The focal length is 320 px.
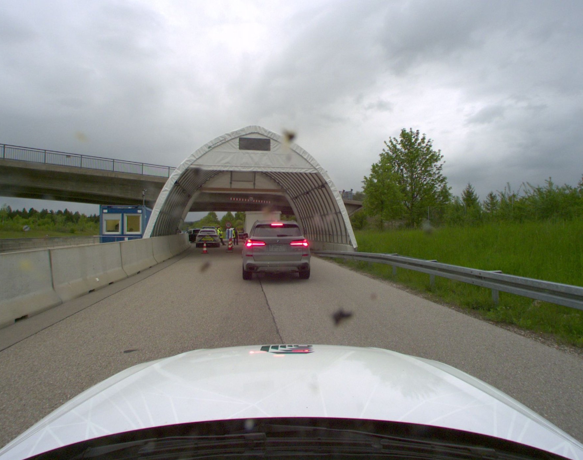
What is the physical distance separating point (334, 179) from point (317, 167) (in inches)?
44.7

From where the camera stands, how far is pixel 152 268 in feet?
40.2

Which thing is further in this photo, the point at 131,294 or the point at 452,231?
the point at 452,231

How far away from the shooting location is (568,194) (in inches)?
567

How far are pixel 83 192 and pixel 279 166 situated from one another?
22.3 m

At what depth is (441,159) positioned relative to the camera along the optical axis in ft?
104

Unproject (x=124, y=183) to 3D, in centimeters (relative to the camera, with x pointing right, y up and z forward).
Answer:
(-1620, 448, 3032)

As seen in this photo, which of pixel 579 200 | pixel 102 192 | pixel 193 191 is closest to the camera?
pixel 579 200

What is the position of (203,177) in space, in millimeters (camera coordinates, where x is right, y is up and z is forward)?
(-6469, 3824, 23159)

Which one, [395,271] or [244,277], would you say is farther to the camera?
[395,271]

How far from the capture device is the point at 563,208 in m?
14.0

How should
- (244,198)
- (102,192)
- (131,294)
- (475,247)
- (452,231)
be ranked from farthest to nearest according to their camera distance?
(244,198)
(102,192)
(452,231)
(475,247)
(131,294)

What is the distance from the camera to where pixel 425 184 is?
101ft

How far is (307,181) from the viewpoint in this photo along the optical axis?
66.9ft

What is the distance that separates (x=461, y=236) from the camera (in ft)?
37.0

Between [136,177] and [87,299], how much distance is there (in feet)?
83.2

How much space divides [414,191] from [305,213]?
12.1 m

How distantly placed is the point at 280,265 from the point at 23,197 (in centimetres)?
3817

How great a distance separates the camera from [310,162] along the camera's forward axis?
16728mm

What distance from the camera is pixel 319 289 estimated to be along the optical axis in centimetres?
779

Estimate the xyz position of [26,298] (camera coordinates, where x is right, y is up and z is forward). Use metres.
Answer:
(-4.85, -1.23, 5.70)

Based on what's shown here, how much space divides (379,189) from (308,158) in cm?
1198

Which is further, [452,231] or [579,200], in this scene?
[579,200]
